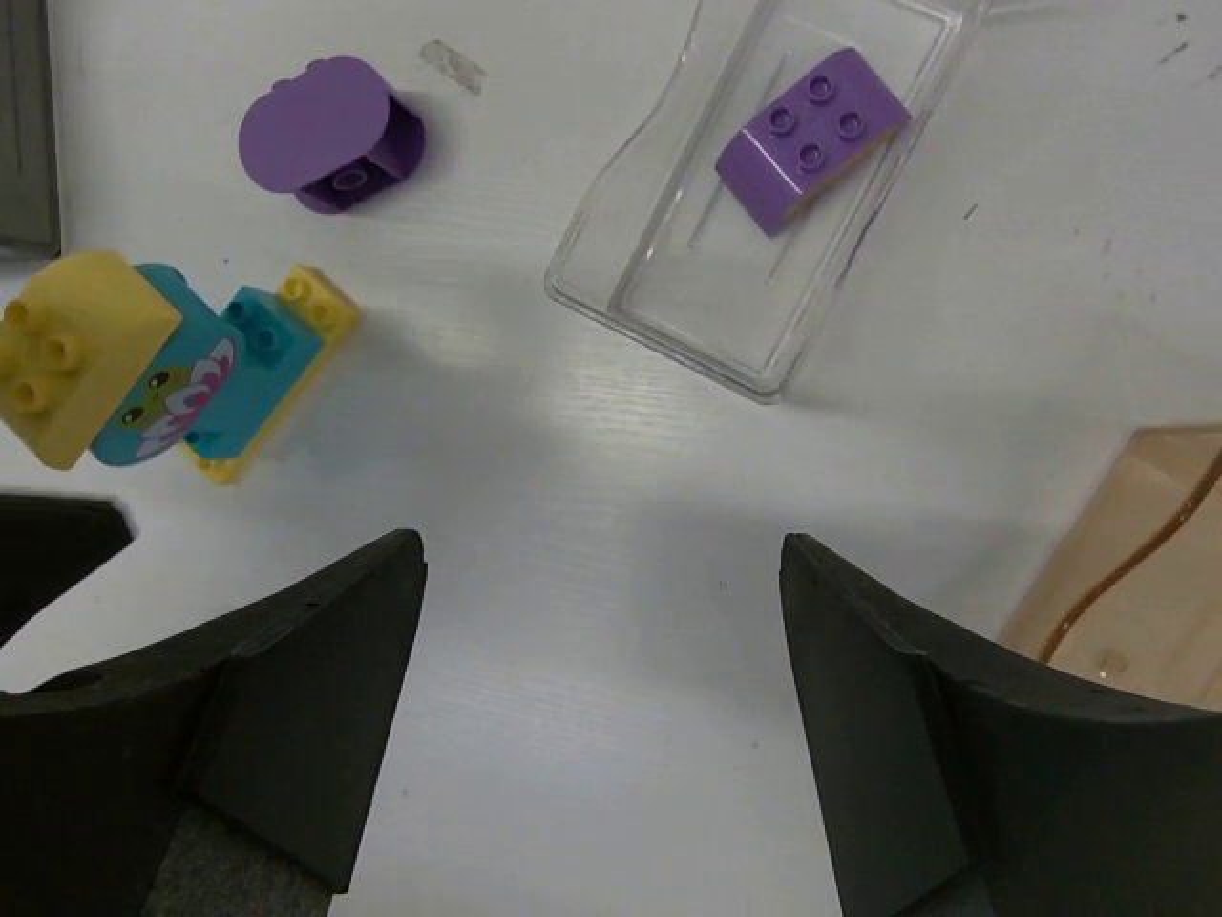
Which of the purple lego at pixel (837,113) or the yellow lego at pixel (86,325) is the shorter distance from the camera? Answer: yellow lego
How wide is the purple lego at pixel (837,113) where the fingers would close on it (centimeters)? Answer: 3.3
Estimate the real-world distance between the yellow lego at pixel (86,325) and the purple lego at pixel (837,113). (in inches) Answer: 9.4
